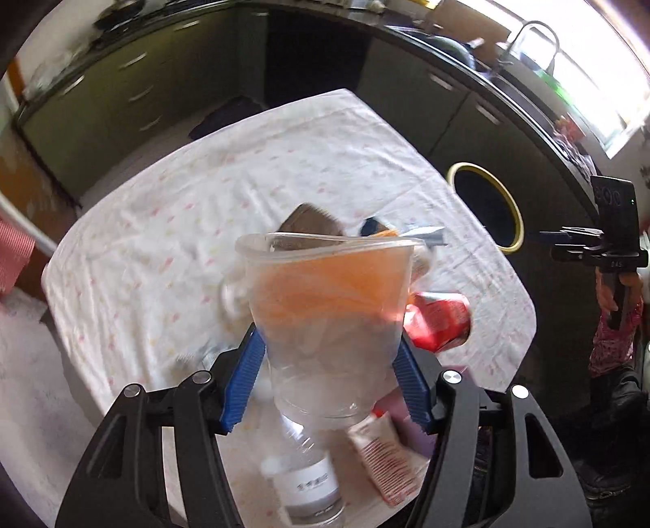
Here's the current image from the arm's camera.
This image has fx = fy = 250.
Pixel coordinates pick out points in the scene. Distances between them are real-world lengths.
Between point column 349, row 210 and point column 162, row 338, how far is it?
=> 27.9 cm
is the camera less than 45 cm away from point column 349, row 210
=> yes
Which one is farther, camera-wise: point column 432, row 233 or point column 162, row 338?
=> point column 432, row 233
For this photo, is point column 426, row 111 or point column 318, row 127 closer to the camera?
=> point column 318, row 127
Can you measure point column 426, row 111 to point column 318, row 127?
=> 61.9 cm
Give me the depth of point column 382, row 459.
=> 17.6 cm
Estimate depth: point column 433, row 336.
=> 22.1 cm
